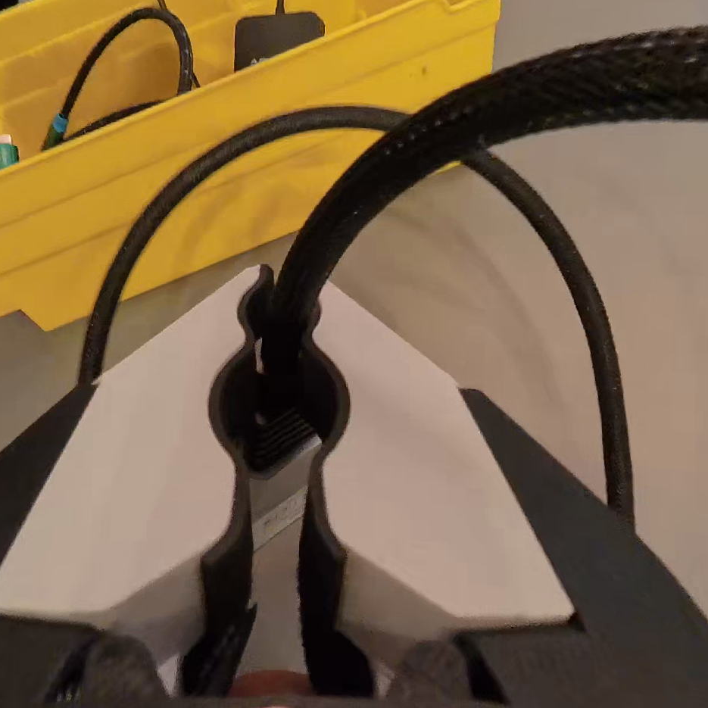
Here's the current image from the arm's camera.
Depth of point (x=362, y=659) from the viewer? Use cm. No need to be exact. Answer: 21 cm
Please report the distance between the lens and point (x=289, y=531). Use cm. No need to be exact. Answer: 24 cm
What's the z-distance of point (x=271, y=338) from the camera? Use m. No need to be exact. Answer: 0.12 m
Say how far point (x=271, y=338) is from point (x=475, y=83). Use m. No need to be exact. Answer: 0.06 m
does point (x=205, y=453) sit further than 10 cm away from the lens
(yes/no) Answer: no
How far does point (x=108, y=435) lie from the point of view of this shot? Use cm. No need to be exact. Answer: 8 cm
